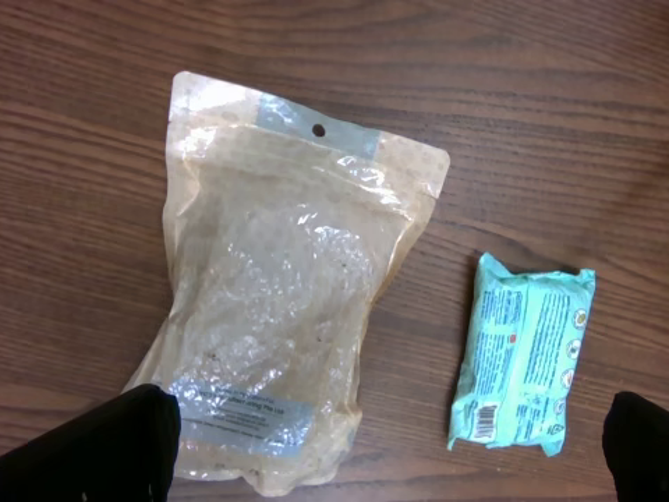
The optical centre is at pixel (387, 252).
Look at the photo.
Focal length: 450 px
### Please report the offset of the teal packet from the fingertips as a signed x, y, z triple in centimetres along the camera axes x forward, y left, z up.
(18.0, -9.0, 0.1)

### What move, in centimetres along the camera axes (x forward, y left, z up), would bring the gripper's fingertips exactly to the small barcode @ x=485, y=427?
(19.3, -6.5, -7.8)

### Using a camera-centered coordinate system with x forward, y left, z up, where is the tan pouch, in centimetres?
(25.0, 4.4, 3.4)

